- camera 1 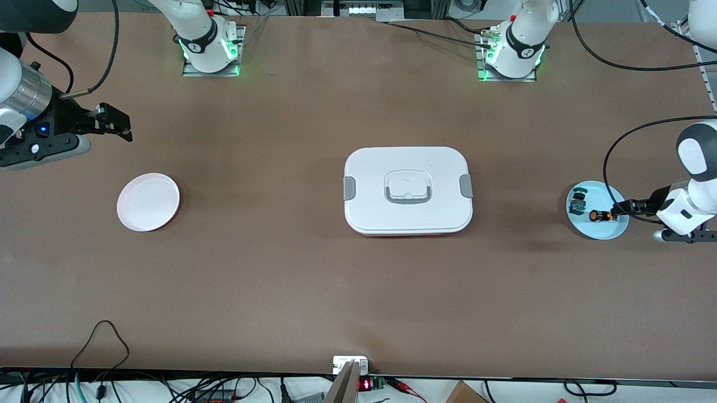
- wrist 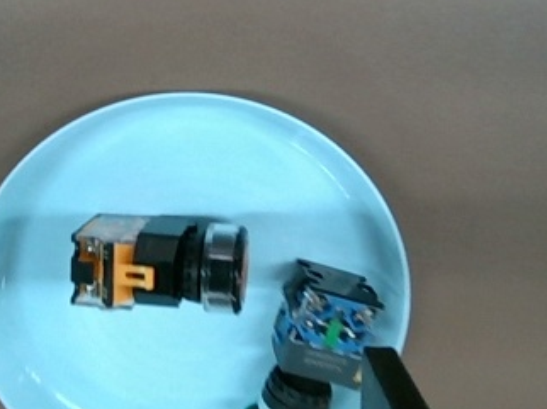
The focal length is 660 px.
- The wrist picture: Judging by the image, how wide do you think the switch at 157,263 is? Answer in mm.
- 36 mm
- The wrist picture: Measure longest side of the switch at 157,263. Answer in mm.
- 67 mm
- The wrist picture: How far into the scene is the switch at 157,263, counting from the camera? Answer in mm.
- 247 mm
